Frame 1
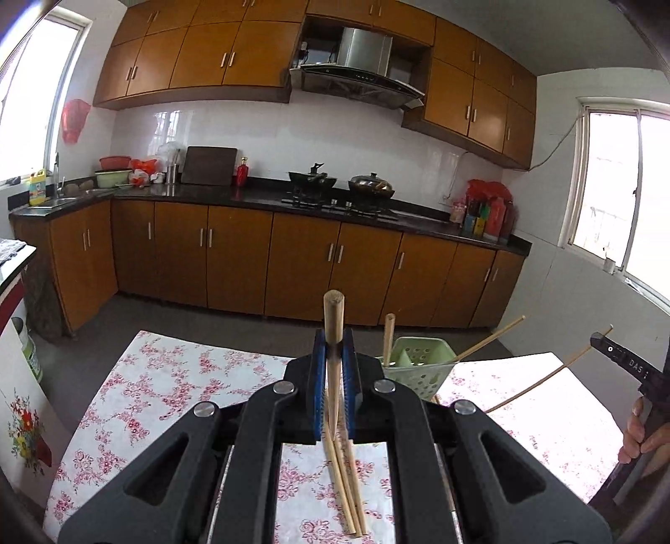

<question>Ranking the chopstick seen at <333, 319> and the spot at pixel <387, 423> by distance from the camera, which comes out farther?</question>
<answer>the chopstick seen at <333, 319></answer>
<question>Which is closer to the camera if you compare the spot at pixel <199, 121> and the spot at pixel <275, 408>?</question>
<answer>the spot at pixel <275, 408></answer>
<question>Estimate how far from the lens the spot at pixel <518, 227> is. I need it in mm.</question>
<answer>1772 mm</answer>
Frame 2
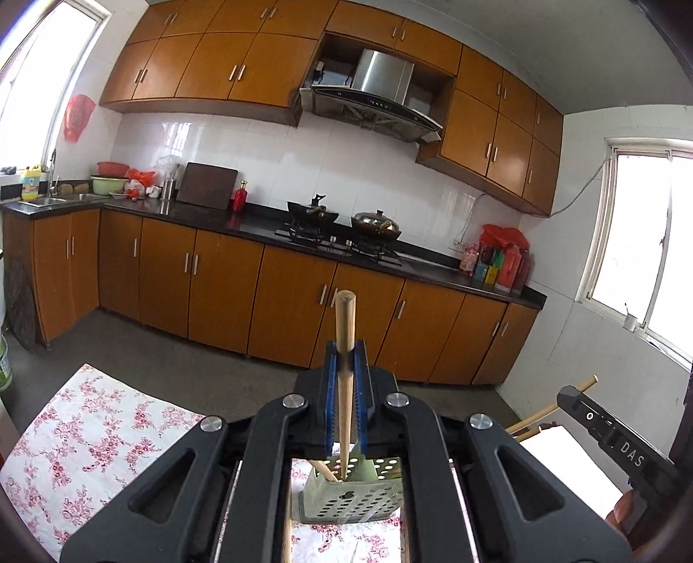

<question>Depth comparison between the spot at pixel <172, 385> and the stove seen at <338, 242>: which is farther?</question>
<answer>the stove seen at <338, 242></answer>
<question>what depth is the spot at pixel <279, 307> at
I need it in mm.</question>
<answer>1363 mm</answer>
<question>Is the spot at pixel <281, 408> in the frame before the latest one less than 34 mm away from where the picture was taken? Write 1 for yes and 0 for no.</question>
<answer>0</answer>
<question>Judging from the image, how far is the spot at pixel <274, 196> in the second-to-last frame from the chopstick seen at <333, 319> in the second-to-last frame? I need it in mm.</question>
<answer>1543 mm</answer>
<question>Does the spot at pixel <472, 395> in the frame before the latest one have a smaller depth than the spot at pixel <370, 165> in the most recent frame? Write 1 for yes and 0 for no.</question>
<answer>1</answer>
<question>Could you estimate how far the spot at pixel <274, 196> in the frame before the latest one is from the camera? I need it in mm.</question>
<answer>1526 mm</answer>
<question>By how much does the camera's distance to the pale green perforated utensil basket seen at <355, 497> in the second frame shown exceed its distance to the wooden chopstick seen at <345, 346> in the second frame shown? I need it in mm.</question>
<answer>99 mm</answer>
